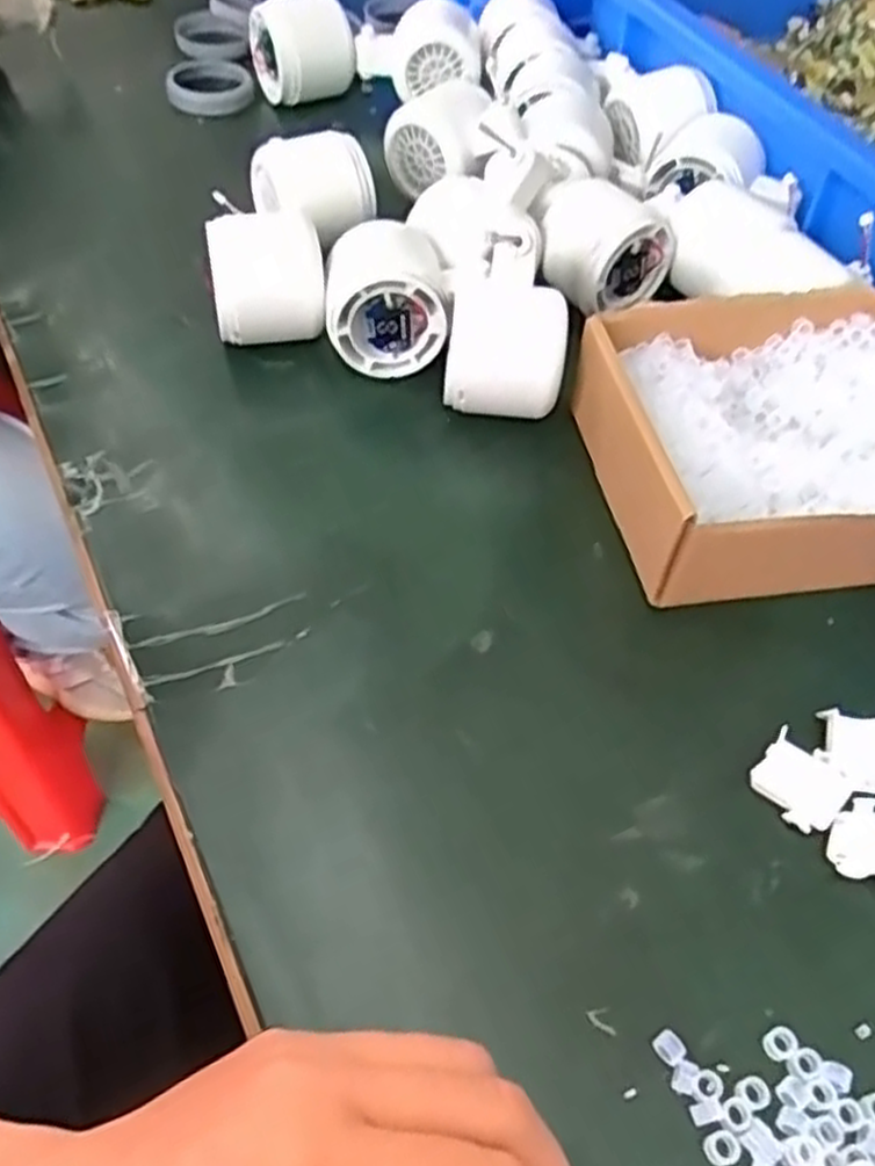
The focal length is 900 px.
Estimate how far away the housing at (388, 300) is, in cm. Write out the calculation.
Edge pixels: (387, 219), (387, 380)
Physical size ~ 8.0 cm
Size in pixels = 380 - 219 = 161 px
Distance = focal length * physical size / size in pixels = 900 * 8.0 / 161 = 44.7 cm
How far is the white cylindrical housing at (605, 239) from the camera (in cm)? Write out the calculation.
Edge pixels: (543, 246), (674, 246)
Physical size ~ 6.9 cm
Size in pixels = 674 - 543 = 131 px
Distance = focal length * physical size / size in pixels = 900 * 6.9 / 131 = 47.4 cm
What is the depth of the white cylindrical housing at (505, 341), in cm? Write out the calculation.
Edge pixels: (505, 285), (505, 418)
Physical size ~ 6.3 cm
Size in pixels = 418 - 285 = 133 px
Distance = focal length * physical size / size in pixels = 900 * 6.3 / 133 = 42.6 cm
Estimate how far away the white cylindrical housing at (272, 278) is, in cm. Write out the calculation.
Edge pixels: (267, 213), (266, 344)
Physical size ~ 6.5 cm
Size in pixels = sqrt((267 - 266)**2 + (344 - 213)**2) = 131 px
Distance = focal length * physical size / size in pixels = 900 * 6.5 / 131 = 44.7 cm
